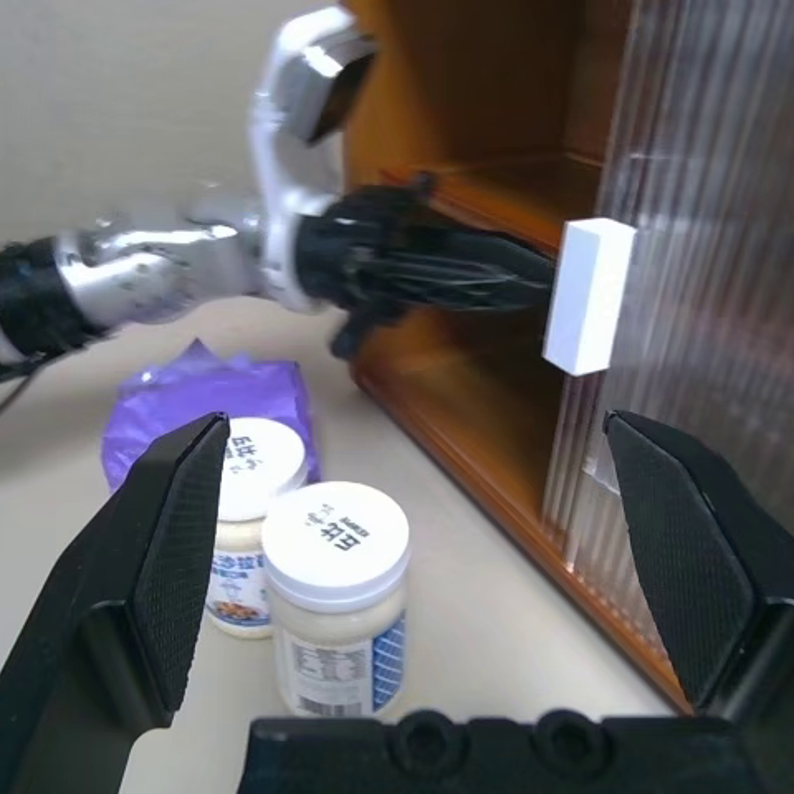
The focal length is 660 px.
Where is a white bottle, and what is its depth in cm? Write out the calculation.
Position in the image: (334, 536)
Opposite edges: (270, 598), (404, 598)
Apparent size = 404 - 270 = 134 px
Real size ≈ 4.8 cm
Distance = focal length * real size / apparent size = 660 * 4.8 / 134 = 23.6 cm
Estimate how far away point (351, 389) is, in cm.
49.5
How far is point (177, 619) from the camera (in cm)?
8.0
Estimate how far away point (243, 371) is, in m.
0.37
